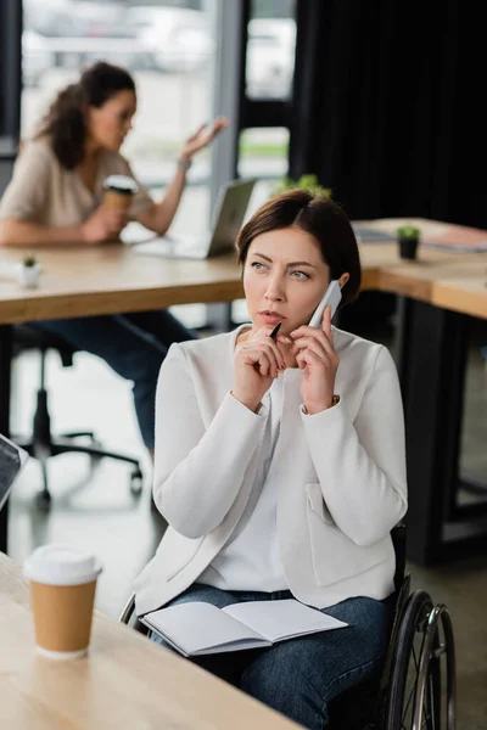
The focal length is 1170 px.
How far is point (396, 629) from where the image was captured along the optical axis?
5.87 feet

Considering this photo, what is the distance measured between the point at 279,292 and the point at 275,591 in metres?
0.51

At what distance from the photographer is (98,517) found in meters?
3.81

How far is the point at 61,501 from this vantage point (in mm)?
3934

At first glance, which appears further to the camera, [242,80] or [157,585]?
[242,80]

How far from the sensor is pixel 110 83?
3756mm

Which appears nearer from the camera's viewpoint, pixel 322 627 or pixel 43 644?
pixel 43 644

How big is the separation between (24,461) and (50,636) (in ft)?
0.88

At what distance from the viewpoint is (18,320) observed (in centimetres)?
291

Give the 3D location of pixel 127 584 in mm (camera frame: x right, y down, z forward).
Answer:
(-329, 622, 3309)

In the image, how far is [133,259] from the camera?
3.55m

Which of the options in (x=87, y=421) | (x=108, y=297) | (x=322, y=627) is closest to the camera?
(x=322, y=627)

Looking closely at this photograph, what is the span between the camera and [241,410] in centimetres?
187

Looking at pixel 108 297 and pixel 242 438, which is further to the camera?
pixel 108 297

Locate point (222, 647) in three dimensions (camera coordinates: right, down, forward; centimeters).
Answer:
(-3, 41, 170)

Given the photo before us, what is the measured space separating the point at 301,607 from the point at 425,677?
0.84 ft

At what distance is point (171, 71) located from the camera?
232 inches

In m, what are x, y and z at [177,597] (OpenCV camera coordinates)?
(-0.11, 0.38, 1.92)

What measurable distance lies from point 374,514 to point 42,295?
1.34m

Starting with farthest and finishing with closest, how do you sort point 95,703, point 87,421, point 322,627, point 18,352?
point 18,352
point 87,421
point 322,627
point 95,703

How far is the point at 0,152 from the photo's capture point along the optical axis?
5285 mm

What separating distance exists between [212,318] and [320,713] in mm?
4553

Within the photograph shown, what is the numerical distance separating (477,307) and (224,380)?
1295mm
